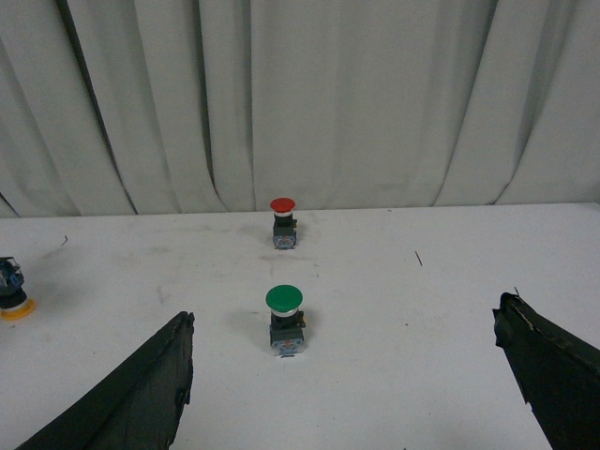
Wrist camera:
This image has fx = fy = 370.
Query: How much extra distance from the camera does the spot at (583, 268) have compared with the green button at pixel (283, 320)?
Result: ~13.4cm.
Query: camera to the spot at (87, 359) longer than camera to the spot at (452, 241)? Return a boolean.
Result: False
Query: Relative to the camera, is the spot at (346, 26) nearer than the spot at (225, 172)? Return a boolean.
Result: True
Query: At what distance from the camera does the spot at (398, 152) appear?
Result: ~62.9cm.
